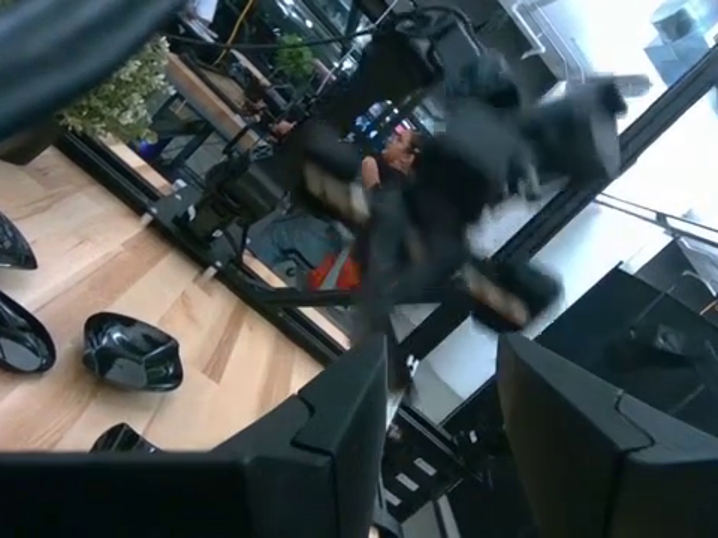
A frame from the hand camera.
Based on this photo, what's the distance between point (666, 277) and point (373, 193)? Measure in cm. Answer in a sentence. I get 406.5cm.
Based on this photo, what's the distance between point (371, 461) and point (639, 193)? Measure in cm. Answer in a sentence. I get 434.8cm.
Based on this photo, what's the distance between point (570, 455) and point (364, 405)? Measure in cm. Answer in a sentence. I get 3.2cm.
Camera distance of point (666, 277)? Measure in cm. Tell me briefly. Looks like 357.7cm.
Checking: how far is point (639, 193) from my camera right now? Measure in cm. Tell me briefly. Maybe 373.4cm.
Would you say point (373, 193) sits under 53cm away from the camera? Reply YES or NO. YES
